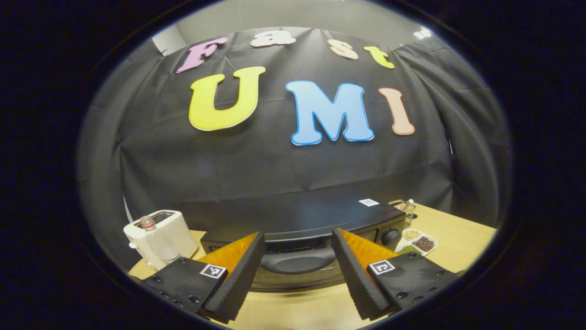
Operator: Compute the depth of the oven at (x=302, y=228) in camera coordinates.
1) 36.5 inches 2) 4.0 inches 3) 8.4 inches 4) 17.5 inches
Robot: 3
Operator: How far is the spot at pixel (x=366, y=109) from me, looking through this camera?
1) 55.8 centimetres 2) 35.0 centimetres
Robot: 1
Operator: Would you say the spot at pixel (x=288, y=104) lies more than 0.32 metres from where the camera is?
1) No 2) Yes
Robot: 2
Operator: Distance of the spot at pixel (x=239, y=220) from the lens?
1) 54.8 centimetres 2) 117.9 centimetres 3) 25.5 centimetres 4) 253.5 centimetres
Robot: 3
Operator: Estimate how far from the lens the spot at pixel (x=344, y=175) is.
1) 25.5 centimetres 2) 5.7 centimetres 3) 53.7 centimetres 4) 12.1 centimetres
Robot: 3
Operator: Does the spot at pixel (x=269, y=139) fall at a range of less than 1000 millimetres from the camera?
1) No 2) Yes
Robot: 2
